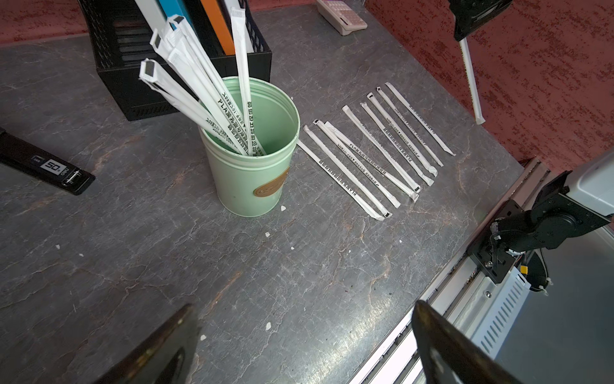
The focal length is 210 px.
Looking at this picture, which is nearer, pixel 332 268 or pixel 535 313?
pixel 332 268

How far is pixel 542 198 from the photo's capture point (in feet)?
1.123

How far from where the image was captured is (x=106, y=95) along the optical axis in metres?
0.370

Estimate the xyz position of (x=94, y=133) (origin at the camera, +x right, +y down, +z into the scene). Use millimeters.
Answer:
(-331, -83, 338)

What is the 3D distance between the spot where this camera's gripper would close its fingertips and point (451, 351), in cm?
5.4

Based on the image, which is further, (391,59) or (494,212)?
(391,59)

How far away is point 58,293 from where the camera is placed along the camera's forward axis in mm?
252

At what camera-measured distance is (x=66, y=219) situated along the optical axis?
0.933 ft

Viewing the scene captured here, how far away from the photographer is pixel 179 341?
0.265ft

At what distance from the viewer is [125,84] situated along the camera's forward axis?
0.310 meters

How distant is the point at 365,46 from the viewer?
619mm

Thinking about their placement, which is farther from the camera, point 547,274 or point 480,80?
point 480,80

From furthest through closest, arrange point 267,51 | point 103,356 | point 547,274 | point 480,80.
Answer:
point 480,80 > point 547,274 > point 267,51 > point 103,356

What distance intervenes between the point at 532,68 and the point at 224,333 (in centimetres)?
83.2

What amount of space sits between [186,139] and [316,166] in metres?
0.233

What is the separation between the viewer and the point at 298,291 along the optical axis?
31.4cm

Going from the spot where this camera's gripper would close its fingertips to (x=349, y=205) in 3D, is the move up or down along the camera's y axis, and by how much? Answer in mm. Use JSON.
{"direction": "up", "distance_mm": 24}

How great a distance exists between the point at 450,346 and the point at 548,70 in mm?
747

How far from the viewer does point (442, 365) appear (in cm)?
7.8

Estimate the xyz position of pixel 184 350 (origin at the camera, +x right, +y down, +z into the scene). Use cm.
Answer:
(-4.7, 5.9, 8.4)

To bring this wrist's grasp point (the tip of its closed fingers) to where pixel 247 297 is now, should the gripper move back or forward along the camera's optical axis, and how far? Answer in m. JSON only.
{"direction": "forward", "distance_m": 0.201}

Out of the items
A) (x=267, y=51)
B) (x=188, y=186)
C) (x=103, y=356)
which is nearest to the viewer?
(x=103, y=356)

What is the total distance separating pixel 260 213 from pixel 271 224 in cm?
2.3

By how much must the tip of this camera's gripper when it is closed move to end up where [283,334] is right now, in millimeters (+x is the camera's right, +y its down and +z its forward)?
(-28, 130, 193)

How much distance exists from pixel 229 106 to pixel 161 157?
185 millimetres

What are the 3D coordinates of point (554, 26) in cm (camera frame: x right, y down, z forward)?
(54.7, -33.5, 47.0)

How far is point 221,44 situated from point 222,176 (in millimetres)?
229
